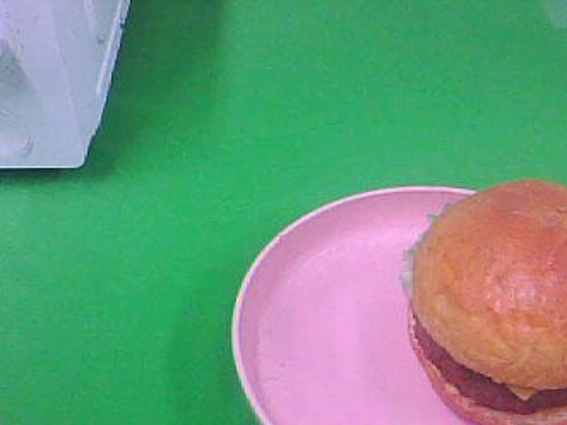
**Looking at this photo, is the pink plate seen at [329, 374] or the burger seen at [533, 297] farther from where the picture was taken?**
It would be the pink plate.

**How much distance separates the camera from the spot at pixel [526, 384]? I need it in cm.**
The depth is 34.5 cm.

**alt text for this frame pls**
A burger on a pink plate on a green surface, with a translucent plastic container in the top left corner.

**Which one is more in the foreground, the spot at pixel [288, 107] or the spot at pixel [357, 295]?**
That's the spot at pixel [357, 295].

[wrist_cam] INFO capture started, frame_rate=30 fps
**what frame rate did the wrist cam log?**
The wrist cam logged a frame rate of 30 fps.

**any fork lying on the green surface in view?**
no, none visible

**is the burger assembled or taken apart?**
assembled, bun on top

